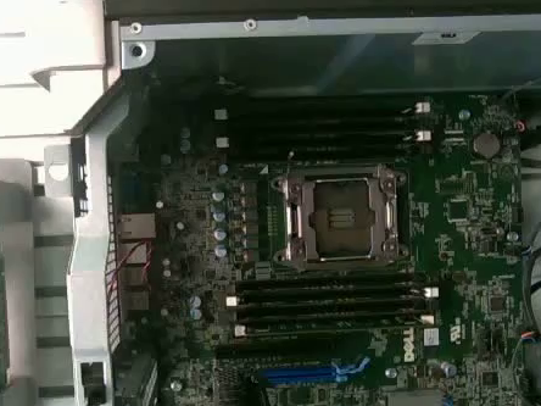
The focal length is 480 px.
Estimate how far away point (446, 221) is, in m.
0.36
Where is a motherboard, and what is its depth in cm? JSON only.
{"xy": [321, 250], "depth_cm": 35.9}
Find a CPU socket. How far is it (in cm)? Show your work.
Pixel: (342, 210)
Opposite edges: (287, 221), (396, 215)
Size in the image = sqrt((396 - 287)^2 + (221 - 215)^2) = 109 px
Physical size: about 8.2 cm
Depth = focal length * physical size / size in the image = 480 * 8.2 / 109 = 36.1 cm
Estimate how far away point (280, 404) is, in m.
0.36
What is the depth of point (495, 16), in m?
0.21
